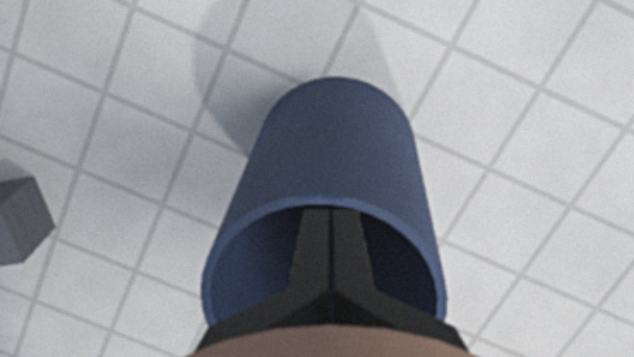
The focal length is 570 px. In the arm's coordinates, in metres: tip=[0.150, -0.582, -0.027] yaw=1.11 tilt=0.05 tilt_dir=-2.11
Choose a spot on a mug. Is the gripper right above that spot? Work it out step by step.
Mug: pixel (338, 165)
Going straight down, the gripper lands at: (334, 199)
Error right in the image ≈ 0.000 m
Error up in the image ≈ 0.001 m
Image right, in the arm's axes = (cos(yaw), sin(yaw)) = (cos(1.11), sin(1.11)) = (0.445, 0.896)
Image up, in the arm's axes = (-sin(yaw), cos(yaw)) = (-0.896, 0.445)
Move = error right × image right + error up × image up = 0.000 × (0.445, 0.896) + 0.001 × (-0.896, 0.445) = (-0.001, 0.000) m
Goal = tip + move = (0.150, -0.582) + (-0.001, 0.000) = (0.149, -0.582) m
Distance to move = √((-0.001)² + 0.000²) = 0.001 m
Lined up (within 0.02 m)? 0.001 < 0.02, so yes
